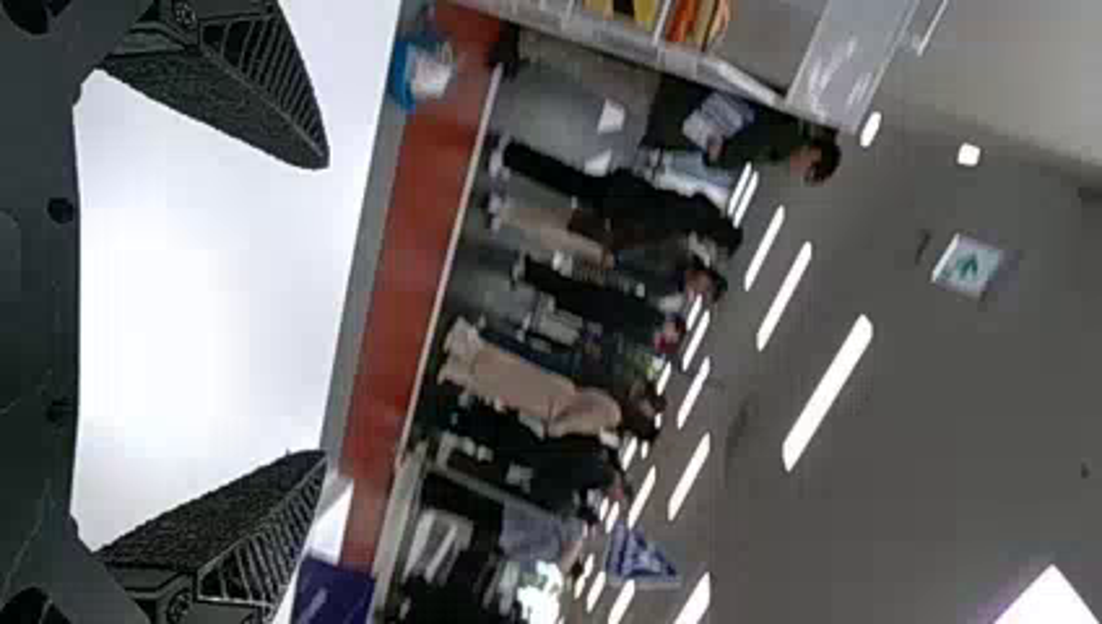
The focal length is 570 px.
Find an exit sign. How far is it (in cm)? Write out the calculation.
Position in the image: (970, 266)
Edge pixels: (944, 254), (993, 279)
Size in pixels = sqrt((993 - 944)^2 + (279 - 254)^2) = 55 px
Real size: about 25.3 cm
Distance = focal length * real size / size in pixels = 570 * 25.3 / 55 = 262.2 cm
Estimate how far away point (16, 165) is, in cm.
7.7
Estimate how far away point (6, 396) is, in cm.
7.4
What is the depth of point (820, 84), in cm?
141.7
